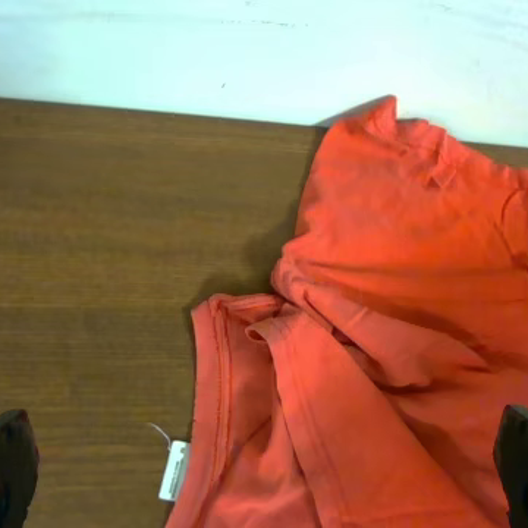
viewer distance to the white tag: 27 centimetres
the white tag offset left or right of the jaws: left: 6 centimetres
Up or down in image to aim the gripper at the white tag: down
